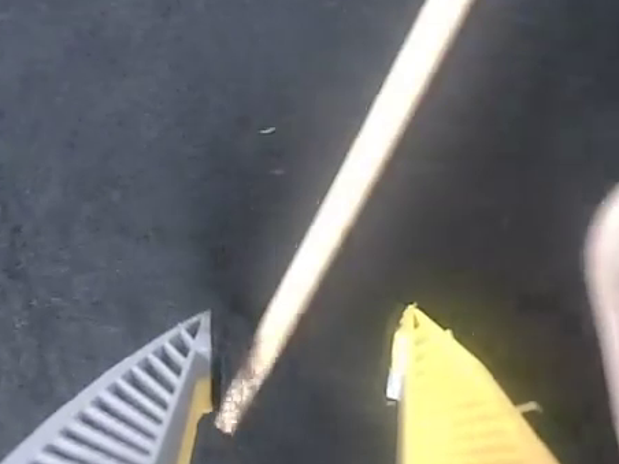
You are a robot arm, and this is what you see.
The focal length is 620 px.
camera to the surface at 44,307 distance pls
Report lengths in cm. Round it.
Its depth is about 13 centimetres.

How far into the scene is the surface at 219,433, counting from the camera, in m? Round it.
Its depth is about 0.13 metres.

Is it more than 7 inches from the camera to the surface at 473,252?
no

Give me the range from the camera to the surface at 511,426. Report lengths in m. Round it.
About 0.10 metres from the camera.

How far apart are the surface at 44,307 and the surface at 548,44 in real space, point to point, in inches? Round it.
Looks like 4 inches.

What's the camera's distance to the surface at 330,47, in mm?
It's 116 millimetres away.

